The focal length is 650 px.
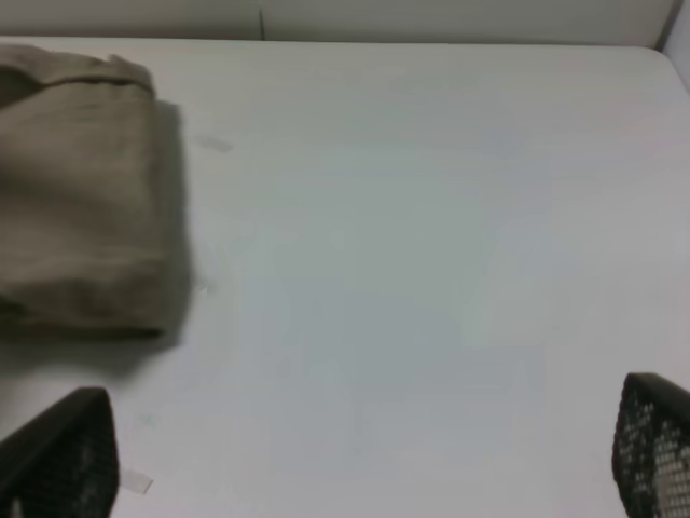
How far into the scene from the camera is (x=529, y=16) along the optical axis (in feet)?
2.317

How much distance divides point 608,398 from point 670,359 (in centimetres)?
5.8

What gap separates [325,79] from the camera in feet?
2.135

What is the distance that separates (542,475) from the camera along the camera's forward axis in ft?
1.290

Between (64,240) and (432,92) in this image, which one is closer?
(64,240)

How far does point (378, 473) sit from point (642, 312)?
8.97 inches

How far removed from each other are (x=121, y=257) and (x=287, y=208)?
0.158 metres

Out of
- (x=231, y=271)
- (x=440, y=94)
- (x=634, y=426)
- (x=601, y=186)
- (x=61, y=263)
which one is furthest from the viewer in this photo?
(x=440, y=94)

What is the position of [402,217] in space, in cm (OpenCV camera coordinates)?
(4.5, -3.4, 53.0)

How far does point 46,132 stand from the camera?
52.9cm

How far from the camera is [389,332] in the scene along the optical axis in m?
0.457

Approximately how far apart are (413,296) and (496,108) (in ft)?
0.807

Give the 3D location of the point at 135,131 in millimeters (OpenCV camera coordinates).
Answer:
(-172, -104, 537)

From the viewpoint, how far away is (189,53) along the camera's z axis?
672mm

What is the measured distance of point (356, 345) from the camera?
1.472 feet

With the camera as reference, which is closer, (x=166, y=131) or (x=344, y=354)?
(x=344, y=354)

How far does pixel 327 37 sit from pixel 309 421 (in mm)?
463

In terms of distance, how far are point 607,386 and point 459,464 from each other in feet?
0.383

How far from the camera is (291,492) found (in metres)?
0.382

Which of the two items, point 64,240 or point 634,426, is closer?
point 634,426

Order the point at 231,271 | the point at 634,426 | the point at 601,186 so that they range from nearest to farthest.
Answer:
1. the point at 634,426
2. the point at 231,271
3. the point at 601,186

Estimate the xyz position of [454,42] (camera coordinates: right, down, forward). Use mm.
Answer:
(118, -239, 728)

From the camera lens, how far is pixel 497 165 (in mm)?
575
